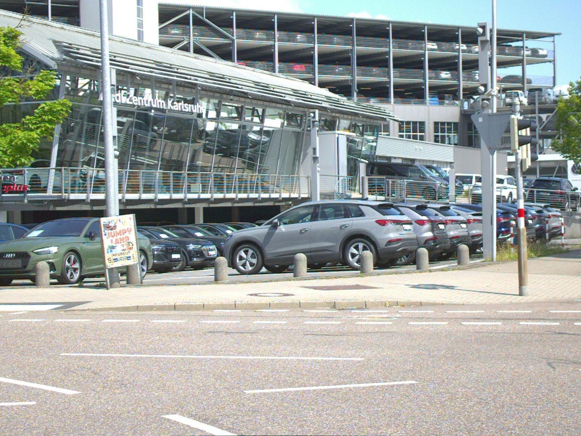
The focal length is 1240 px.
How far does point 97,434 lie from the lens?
8.54 meters

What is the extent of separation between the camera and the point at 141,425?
29.0ft

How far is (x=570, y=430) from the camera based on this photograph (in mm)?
8508

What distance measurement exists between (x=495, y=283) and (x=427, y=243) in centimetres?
516

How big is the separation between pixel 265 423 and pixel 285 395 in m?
1.42

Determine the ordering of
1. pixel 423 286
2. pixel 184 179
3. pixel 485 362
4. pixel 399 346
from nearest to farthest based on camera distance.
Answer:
pixel 485 362 < pixel 399 346 < pixel 423 286 < pixel 184 179

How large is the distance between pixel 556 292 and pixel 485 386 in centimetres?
1190

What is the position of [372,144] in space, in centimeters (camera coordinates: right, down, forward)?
(484, -432, 7356)

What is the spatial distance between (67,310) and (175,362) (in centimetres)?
731

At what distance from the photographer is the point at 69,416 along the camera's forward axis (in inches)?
363

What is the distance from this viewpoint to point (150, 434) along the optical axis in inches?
335

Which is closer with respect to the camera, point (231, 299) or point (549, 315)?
point (549, 315)

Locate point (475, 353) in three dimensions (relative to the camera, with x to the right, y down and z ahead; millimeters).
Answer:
(1938, 1412, 13110)

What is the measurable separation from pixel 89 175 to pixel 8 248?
714 inches

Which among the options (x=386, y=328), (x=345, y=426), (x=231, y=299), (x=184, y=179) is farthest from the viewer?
(x=184, y=179)

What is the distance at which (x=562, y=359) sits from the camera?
40.9 feet

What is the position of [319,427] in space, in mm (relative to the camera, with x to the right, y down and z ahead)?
(202, 1444, 8649)

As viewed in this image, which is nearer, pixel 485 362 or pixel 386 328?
pixel 485 362

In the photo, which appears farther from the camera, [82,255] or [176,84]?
[176,84]

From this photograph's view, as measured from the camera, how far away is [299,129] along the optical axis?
65129 mm

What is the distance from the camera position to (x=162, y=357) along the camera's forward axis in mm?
12987

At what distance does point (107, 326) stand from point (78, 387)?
5.93 meters

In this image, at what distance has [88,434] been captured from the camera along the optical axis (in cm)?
854
